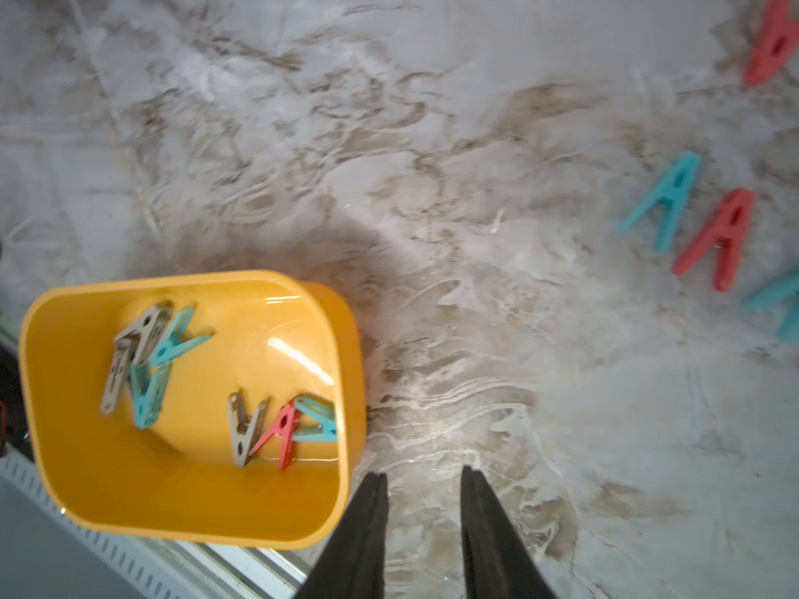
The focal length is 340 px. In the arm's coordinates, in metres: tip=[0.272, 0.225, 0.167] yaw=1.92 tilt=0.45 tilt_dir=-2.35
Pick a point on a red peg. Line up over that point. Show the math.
Red peg: at (726, 227)
Spot straight below the gripper: (470, 360)
Error right in the picture: about 0.148 m
Error up in the picture: about 0.085 m
Picture right, in the arm's axes = (cos(yaw), sin(yaw)) = (cos(1.92), sin(1.92)) = (-0.342, 0.940)
Picture up, in the arm's axes = (-sin(yaw), cos(yaw)) = (-0.940, -0.342)
Move = error right * picture right + error up * picture up = 0.148 * (-0.342, 0.940) + 0.085 * (-0.940, -0.342) = (-0.131, 0.110) m
Goal = tip + move = (0.272, 0.225) + (-0.131, 0.110) = (0.141, 0.335) m
Length of the move = sqrt((-0.131)^2 + 0.110^2) = 0.171 m
Lined up to begin with (within 0.02 m)? 0.171 >= 0.02, so no
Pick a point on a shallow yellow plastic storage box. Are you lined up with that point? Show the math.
Shallow yellow plastic storage box: at (157, 481)
Spot straight below the gripper: (470, 360)
Error right in the picture: about -0.256 m
Error up in the picture: about -0.103 m
Picture right, in the arm's axes = (cos(yaw), sin(yaw)) = (cos(1.92), sin(1.92)) = (-0.342, 0.940)
Picture up, in the arm's axes = (-sin(yaw), cos(yaw)) = (-0.940, -0.342)
Move = error right * picture right + error up * picture up = -0.256 * (-0.342, 0.940) + (-0.103) * (-0.940, -0.342) = (0.184, -0.205) m
Goal = tip + move = (0.272, 0.225) + (0.184, -0.205) = (0.456, 0.020) m
Length of the move = sqrt(0.184^2 + (-0.205)^2) = 0.275 m
Lined up (within 0.02 m)? 0.275 >= 0.02, so no
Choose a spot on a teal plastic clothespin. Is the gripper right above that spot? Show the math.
Teal plastic clothespin: at (170, 348)
Spot straight below the gripper: (470, 360)
Error right in the picture: about -0.242 m
Error up in the picture: about 0.001 m
Picture right, in the arm's axes = (cos(yaw), sin(yaw)) = (cos(1.92), sin(1.92)) = (-0.342, 0.940)
Picture up, in the arm's axes = (-sin(yaw), cos(yaw)) = (-0.940, -0.342)
Move = error right * picture right + error up * picture up = -0.242 * (-0.342, 0.940) + 0.001 * (-0.940, -0.342) = (0.082, -0.228) m
Goal = tip + move = (0.272, 0.225) + (0.082, -0.228) = (0.354, -0.003) m
Length of the move = sqrt(0.082^2 + (-0.228)^2) = 0.242 m
Lined up (within 0.02 m)? 0.242 >= 0.02, so no
